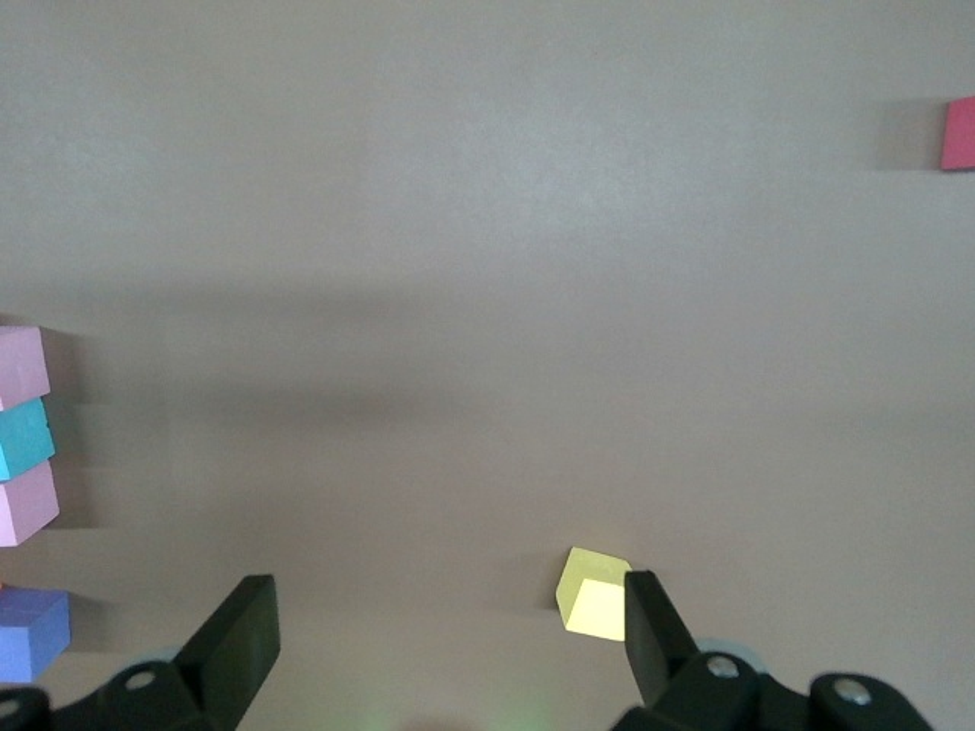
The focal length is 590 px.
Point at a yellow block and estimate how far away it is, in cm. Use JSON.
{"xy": [590, 585], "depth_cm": 56.3}
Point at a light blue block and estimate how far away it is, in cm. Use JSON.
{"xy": [25, 434], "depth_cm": 52.2}
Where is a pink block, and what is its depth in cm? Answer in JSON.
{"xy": [28, 501], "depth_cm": 53.1}
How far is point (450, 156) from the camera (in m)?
0.517
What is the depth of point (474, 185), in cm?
52.4
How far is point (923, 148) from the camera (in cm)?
53.8
